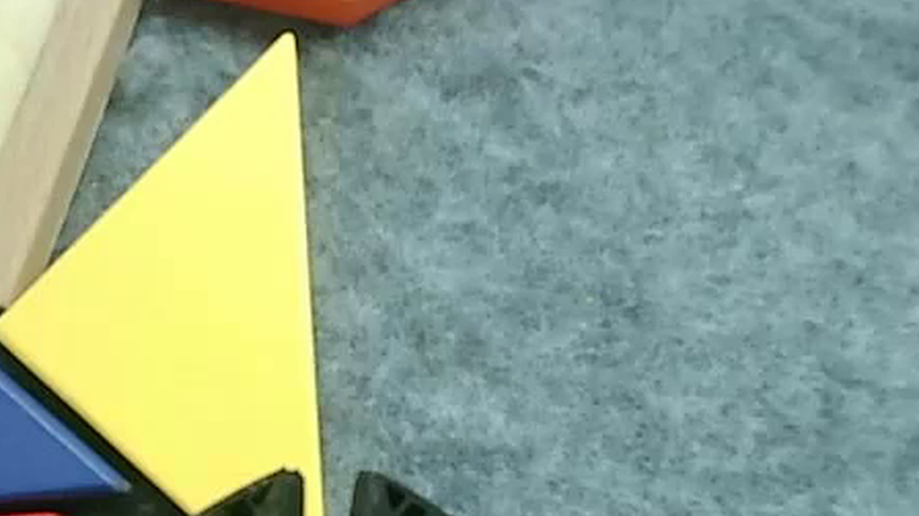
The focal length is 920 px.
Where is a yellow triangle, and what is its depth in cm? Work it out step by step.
Position in the image: (167, 323)
Endpoints: (12, 351), (312, 333)
Apparent size = sqrt((312 - 12)**2 + (351 - 333)**2) = 301 px
Actual size ~ 4.5 cm
Distance from the camera = focal length * actual size / apparent size = 920 * 4.5 / 301 = 13.8 cm
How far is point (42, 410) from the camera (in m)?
0.138
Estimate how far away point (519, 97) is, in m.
0.161
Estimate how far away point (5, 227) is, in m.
0.144
